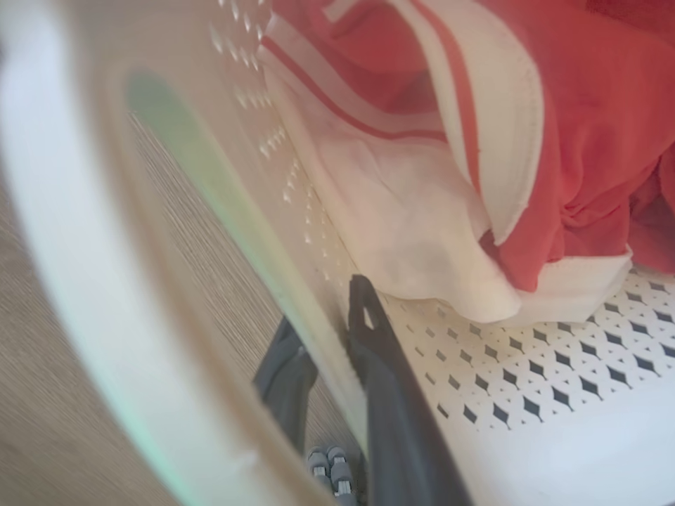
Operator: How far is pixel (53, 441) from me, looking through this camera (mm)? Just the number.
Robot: 377
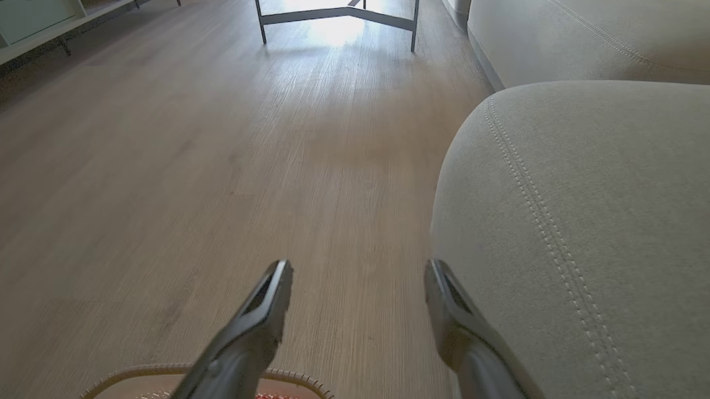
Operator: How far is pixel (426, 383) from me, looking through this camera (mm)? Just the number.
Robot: 469
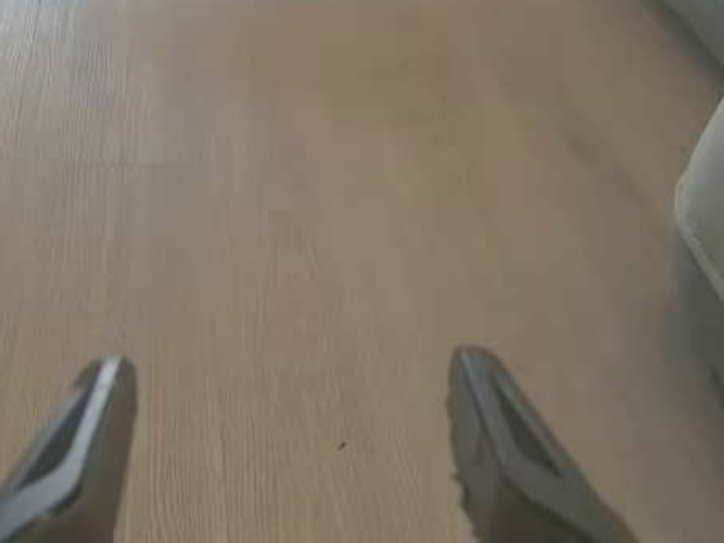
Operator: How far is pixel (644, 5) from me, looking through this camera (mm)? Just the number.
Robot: 1141
